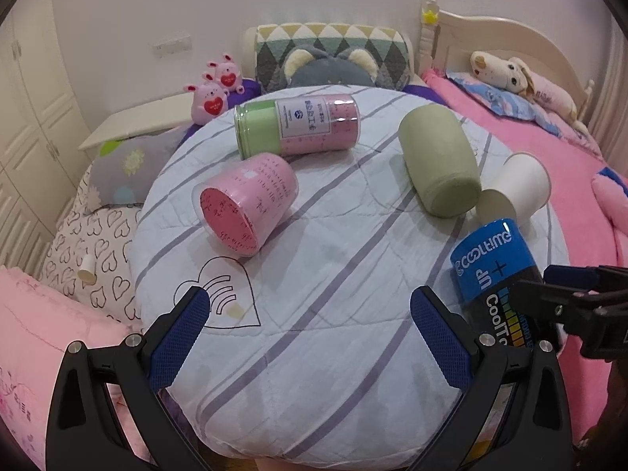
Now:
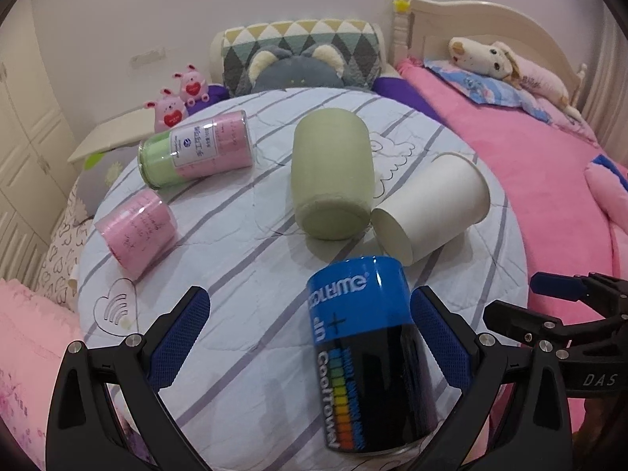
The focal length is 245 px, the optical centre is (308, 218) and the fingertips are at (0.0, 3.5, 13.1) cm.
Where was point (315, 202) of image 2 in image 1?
[453, 178]
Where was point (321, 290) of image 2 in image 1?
[479, 246]
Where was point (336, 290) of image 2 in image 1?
[493, 244]
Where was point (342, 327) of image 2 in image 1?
[505, 270]
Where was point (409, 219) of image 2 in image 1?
[514, 198]
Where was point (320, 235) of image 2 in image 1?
[439, 212]
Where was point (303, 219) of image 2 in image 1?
[436, 195]
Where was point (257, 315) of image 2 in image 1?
[405, 284]
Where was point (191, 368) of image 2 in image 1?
[346, 349]
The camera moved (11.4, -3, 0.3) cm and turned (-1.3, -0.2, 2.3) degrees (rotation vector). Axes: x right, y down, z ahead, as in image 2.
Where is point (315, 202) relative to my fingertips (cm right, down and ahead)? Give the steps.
In image 1: (453, 178)
Lens distortion: too large to triangulate
Estimated depth ≈ 17.3 cm
Right of the camera = (x - centre x) * depth / focal length = (315 - 308) * 17.3 / 245 = 0.5 cm
Down from the camera = (y - centre y) * depth / focal length = (202 - 218) * 17.3 / 245 = -1.1 cm
From the fingertips = (right, down, depth) - fingertips = (0.5, -1.1, 17.3) - (0.0, 3.5, 13.1) = (0.5, -4.6, 4.2) cm
If I closed now, would that point be between the fingertips? no
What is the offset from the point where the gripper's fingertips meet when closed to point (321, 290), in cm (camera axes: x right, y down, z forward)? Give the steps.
In image 1: (479, 246)
Lens distortion: too large to triangulate
Estimated depth ≈ 12.8 cm
Right of the camera = (x - centre x) * depth / focal length = (321 - 308) * 12.8 / 245 = 0.7 cm
Down from the camera = (y - centre y) * depth / focal length = (290 - 218) * 12.8 / 245 = 3.8 cm
From the fingertips = (right, down, depth) - fingertips = (0.7, 3.8, 12.8) - (0.0, 3.5, 13.1) = (0.7, 0.3, -0.3) cm
If I closed now, would that point be between the fingertips? yes
